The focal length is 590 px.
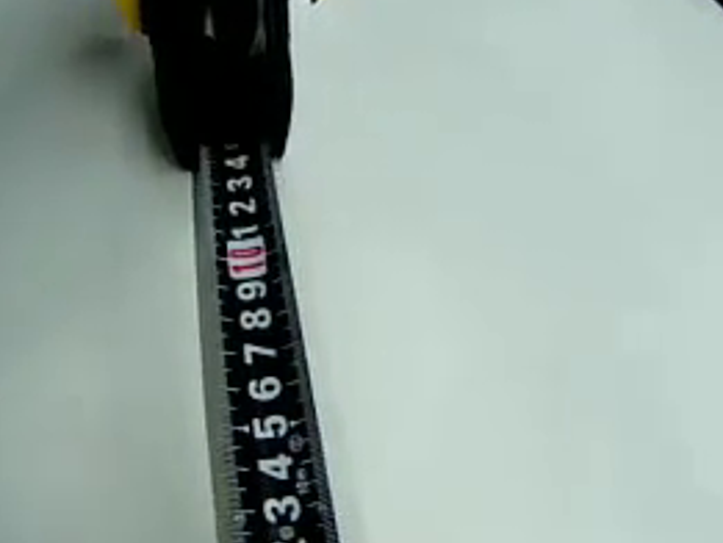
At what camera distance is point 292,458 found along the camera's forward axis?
130 millimetres

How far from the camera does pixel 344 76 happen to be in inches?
9.16

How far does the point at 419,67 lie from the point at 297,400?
0.530 feet

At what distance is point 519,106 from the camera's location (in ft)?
0.76

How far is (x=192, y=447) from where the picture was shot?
0.14m

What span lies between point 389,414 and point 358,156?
3.73 inches

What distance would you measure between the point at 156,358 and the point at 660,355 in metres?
0.15

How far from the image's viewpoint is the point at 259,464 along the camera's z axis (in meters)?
0.13

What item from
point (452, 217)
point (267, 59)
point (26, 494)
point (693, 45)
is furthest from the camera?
point (693, 45)

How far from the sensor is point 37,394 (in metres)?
0.14

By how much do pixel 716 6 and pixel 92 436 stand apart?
465mm

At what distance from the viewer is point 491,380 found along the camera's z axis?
157 mm

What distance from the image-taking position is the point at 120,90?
0.726ft

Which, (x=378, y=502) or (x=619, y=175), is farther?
(x=619, y=175)

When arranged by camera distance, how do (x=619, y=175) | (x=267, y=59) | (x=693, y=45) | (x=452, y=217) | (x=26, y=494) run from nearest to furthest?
(x=26, y=494) → (x=267, y=59) → (x=452, y=217) → (x=619, y=175) → (x=693, y=45)

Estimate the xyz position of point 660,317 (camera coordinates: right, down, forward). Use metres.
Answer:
(0.099, 0.013, 0.176)

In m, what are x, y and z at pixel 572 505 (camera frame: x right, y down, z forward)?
(0.056, 0.059, 0.138)

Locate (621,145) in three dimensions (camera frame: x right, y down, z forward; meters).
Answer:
(0.109, -0.053, 0.225)

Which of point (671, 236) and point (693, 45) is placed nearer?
point (671, 236)

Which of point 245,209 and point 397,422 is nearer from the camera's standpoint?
point 397,422

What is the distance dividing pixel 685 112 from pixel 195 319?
242mm

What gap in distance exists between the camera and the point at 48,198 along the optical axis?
184 millimetres

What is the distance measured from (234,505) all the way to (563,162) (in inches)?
6.64
